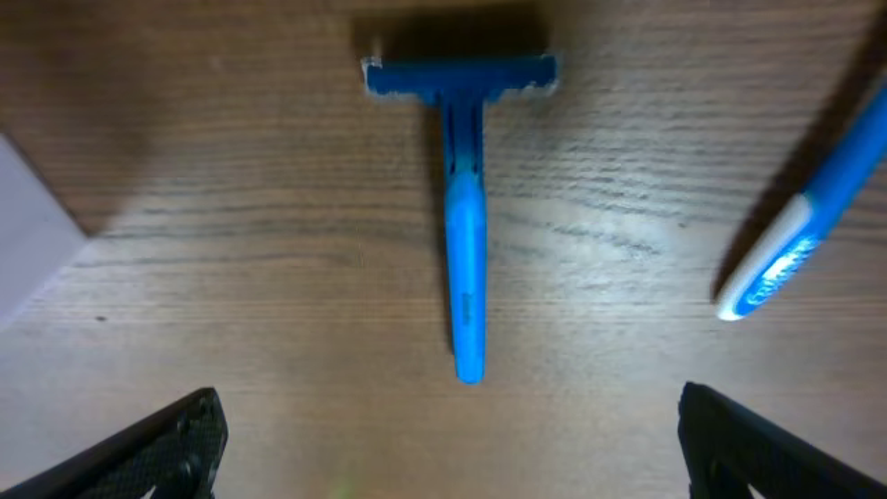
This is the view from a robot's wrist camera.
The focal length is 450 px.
Is the blue toothbrush at column 808, row 216 located at the right of the gripper, in this picture?
Options: Yes | No
Answer: Yes
up or down, tool frame, gripper line to the blue toothbrush at column 808, row 216, how far
Options: up: 31 mm | down: 31 mm
Answer: up: 31 mm
End effector frame, image vertical: up or down toward the blue razor at column 453, row 85?
Options: down | up
Answer: up
